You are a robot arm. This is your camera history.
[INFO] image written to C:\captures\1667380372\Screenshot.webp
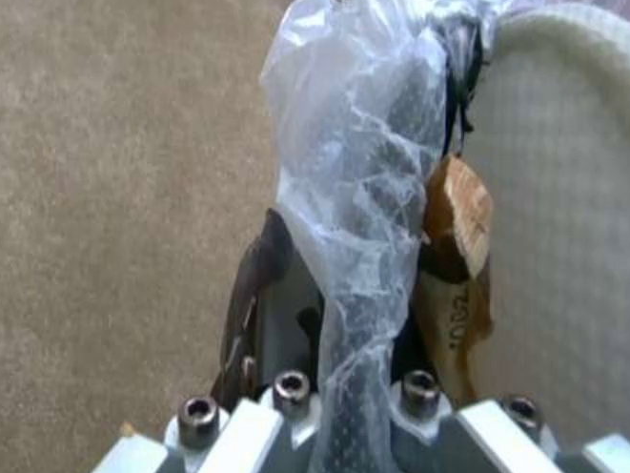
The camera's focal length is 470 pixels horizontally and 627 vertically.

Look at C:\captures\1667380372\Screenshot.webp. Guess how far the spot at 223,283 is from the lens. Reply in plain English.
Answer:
About 50.5 cm.
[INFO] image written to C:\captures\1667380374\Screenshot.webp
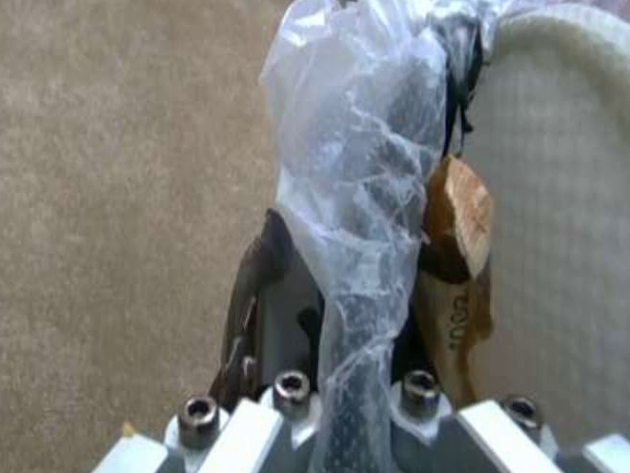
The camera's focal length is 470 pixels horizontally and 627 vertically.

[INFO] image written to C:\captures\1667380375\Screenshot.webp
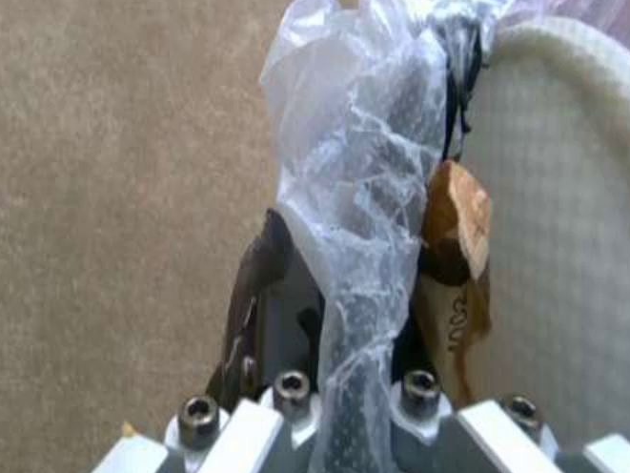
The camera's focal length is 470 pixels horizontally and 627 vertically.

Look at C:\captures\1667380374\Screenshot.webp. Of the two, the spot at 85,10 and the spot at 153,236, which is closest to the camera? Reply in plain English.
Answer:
the spot at 153,236
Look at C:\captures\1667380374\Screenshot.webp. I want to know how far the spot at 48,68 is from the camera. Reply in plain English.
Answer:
Around 60.4 cm.
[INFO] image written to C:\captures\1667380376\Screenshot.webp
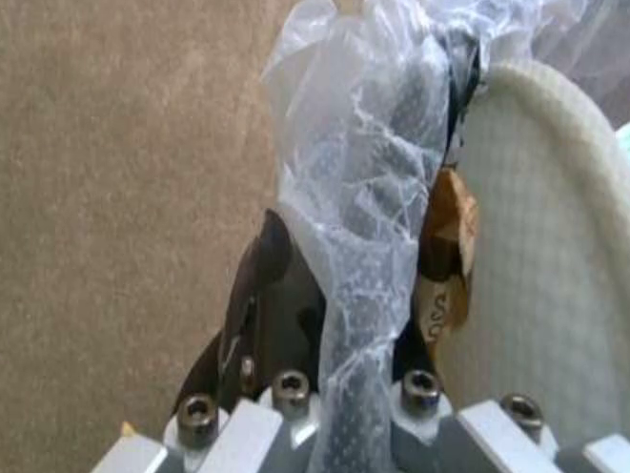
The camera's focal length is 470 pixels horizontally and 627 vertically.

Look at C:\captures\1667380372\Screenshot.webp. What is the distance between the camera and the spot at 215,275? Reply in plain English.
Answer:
It's roughly 50.8 cm from the lens.
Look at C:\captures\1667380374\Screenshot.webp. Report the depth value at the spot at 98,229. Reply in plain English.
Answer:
I'd estimate 49.5 cm.
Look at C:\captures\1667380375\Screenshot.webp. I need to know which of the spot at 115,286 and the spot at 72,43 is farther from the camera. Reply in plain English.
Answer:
the spot at 72,43
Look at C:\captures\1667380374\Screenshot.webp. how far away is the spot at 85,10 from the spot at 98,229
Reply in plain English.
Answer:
About 34.6 cm apart.
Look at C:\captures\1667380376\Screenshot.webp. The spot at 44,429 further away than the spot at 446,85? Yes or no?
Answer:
yes
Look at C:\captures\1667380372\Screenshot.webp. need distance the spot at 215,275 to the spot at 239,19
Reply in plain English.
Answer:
About 45.8 cm.
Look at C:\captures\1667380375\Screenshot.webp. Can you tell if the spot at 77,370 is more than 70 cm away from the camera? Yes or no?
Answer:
no
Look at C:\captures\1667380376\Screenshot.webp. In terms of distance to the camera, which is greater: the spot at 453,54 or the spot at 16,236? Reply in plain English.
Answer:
I think the spot at 16,236.
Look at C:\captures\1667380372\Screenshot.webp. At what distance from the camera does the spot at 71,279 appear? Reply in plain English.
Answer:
The depth is 43.6 cm.
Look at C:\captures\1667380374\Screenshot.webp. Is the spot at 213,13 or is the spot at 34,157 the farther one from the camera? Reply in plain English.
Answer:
The spot at 213,13 is further.
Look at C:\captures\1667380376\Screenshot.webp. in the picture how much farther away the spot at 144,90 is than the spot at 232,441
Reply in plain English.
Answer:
Around 44.8 cm deeper.
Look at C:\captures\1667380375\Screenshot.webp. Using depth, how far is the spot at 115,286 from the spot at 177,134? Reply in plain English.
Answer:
Approximately 18.7 cm.
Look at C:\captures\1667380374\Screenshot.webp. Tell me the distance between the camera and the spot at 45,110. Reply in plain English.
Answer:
The spot at 45,110 sits about 56.3 cm away.
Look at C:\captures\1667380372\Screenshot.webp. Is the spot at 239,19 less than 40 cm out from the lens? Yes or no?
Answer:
no
